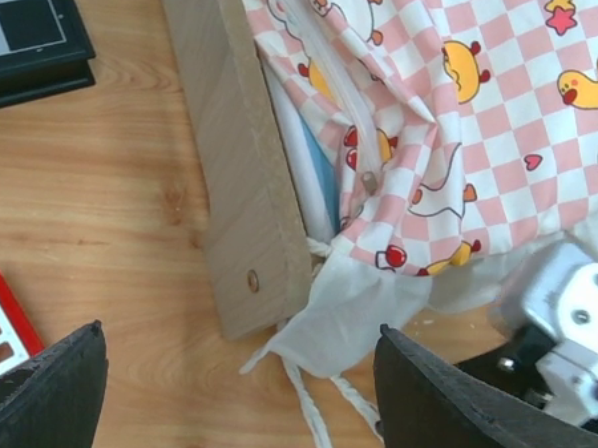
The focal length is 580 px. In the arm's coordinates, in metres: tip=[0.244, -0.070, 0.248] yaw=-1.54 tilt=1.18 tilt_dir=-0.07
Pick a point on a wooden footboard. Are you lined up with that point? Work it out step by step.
Wooden footboard: at (257, 251)
Spot straight below the gripper: (154, 395)
Gap right in the picture ≈ 0.037 m
Gap up in the picture ≈ 0.065 m
Picture right, in the arm's axes = (cos(yaw), sin(yaw)) = (cos(-1.54), sin(-1.54)) = (0.031, -1.000)
Picture up, in the arm's axes = (-sin(yaw), cos(yaw)) = (1.000, 0.031)
Move = gap right × picture right + gap up × picture up = 0.037 × (0.031, -1.000) + 0.065 × (1.000, 0.031) = (0.066, -0.035) m
New position = tip + move = (0.244, -0.070) + (0.066, -0.035) = (0.310, -0.105) m
Distance to move = √(0.066² + (-0.035)²) = 0.075 m
Lined up (within 0.02 m)? 0.075 ≥ 0.02, so no
